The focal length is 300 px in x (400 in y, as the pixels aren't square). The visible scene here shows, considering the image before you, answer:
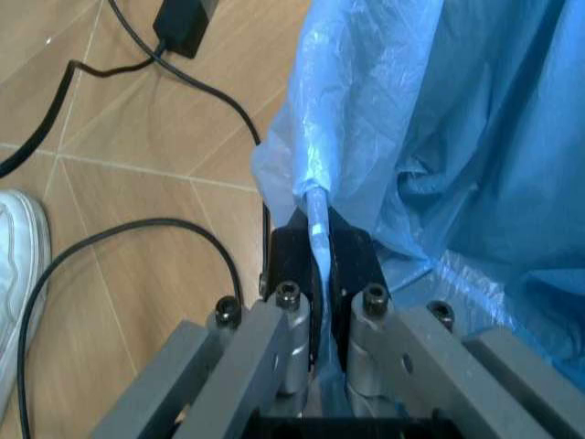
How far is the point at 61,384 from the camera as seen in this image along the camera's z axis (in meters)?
0.34

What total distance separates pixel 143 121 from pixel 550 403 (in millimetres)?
436

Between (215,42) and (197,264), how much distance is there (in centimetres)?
22.7

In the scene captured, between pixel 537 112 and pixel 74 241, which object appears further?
pixel 74 241

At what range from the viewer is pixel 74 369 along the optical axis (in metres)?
0.34

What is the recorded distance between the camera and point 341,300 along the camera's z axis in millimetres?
94

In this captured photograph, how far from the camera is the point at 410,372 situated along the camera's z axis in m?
0.07

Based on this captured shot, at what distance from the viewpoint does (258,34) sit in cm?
39.7

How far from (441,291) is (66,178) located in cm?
47.0

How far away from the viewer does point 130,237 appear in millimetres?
365

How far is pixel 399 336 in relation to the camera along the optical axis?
0.253 ft

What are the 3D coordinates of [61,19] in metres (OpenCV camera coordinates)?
(-0.351, -0.226, 0.448)

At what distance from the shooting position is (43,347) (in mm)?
352

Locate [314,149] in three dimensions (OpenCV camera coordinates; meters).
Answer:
(0.009, -0.020, 0.115)

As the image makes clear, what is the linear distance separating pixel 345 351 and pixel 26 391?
0.43m

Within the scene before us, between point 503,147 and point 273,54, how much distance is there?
10.89 inches

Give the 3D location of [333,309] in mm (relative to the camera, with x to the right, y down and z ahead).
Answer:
(14, 23, 102)

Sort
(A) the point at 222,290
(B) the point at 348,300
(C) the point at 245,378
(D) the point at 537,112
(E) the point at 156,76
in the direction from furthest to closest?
(E) the point at 156,76
(A) the point at 222,290
(D) the point at 537,112
(B) the point at 348,300
(C) the point at 245,378

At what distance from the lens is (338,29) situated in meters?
0.12

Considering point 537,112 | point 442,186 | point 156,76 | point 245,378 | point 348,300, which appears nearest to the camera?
point 245,378

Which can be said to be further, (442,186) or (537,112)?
(442,186)

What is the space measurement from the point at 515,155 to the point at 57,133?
52.7cm

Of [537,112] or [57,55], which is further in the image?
[57,55]
